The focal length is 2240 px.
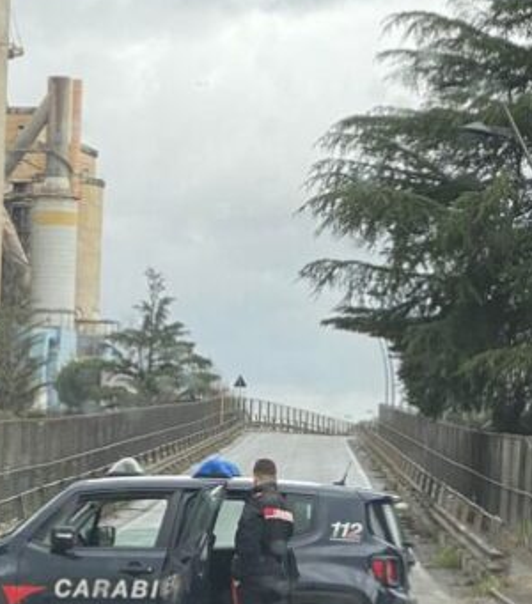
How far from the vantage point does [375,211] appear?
4799 cm

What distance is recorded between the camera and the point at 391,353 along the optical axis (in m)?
52.8

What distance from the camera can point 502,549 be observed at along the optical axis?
3754 cm

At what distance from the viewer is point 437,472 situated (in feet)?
195

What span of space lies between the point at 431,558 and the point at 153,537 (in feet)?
90.4

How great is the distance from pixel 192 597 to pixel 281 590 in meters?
0.75

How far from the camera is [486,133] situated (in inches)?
1801

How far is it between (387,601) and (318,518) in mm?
813

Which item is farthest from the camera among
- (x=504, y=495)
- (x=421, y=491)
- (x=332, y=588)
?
(x=421, y=491)

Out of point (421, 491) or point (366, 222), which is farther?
point (421, 491)

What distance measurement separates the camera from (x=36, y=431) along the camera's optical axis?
47621mm

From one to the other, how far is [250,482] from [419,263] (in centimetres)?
3349

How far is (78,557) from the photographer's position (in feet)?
52.5

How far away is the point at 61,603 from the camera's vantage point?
16.0 meters

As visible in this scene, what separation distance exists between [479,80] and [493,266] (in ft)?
14.8

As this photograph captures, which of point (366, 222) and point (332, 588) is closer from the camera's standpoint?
point (332, 588)

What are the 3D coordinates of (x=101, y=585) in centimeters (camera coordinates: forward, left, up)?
(1591, 117, -202)

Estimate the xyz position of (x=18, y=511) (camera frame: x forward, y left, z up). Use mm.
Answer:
(44999, 4980, -4212)

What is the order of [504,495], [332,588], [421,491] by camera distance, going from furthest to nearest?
[421,491] > [504,495] > [332,588]

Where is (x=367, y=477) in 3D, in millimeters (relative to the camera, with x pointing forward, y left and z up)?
(77603, -3536, -6089)

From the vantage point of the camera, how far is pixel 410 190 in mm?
49446

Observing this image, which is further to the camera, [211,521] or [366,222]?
[366,222]

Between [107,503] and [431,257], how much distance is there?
108 feet
